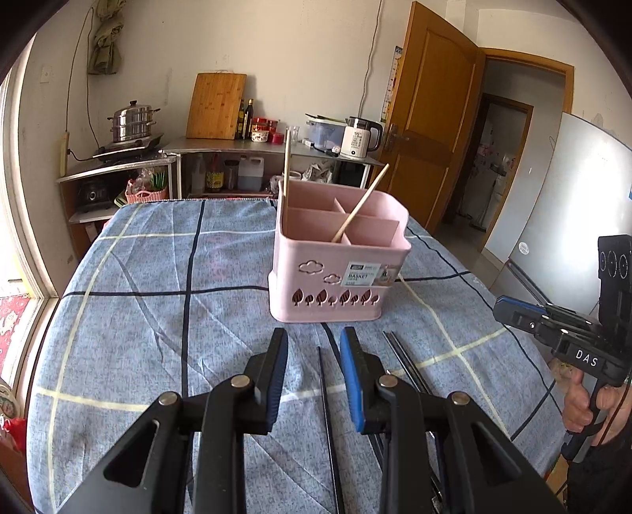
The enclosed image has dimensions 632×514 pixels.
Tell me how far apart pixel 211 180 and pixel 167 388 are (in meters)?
1.392

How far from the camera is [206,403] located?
65mm

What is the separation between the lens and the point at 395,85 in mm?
1074

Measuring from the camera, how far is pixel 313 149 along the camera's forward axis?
127.2 centimetres

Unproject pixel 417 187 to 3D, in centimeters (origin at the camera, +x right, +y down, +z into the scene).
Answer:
(75.9, -61.1, 156.4)

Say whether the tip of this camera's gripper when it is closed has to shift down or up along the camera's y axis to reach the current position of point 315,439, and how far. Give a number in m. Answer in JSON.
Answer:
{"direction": "down", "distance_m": 0.111}

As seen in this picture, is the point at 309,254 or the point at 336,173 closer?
the point at 309,254

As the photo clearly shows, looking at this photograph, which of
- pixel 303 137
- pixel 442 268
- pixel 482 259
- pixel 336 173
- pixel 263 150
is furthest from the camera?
pixel 482 259

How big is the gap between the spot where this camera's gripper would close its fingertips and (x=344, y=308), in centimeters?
16.7

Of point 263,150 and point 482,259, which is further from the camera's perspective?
point 482,259

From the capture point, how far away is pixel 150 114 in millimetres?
861

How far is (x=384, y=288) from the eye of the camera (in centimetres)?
28.5

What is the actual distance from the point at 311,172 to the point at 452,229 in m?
2.378

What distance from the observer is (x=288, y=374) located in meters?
0.226

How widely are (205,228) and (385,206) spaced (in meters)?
0.313

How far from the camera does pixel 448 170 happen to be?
1542 millimetres

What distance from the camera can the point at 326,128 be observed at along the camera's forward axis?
1256mm

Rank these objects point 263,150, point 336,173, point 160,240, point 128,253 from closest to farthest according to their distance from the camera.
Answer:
point 128,253, point 160,240, point 263,150, point 336,173

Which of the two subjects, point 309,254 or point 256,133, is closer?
point 309,254

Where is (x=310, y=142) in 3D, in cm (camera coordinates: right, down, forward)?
(-1.0, -79.9, 135.9)

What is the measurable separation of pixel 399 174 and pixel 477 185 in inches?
98.83

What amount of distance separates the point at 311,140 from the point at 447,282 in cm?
129.8

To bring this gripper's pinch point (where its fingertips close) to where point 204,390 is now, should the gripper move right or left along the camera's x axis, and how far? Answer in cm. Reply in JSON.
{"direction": "left", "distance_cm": 9.9}

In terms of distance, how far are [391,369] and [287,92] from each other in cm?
160.0

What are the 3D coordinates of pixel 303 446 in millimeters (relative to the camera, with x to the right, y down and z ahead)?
(-8, 148, 169)

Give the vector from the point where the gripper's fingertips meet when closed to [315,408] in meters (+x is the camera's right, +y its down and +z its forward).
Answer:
(0.003, 0.092, 0.070)

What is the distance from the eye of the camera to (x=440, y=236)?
2529mm
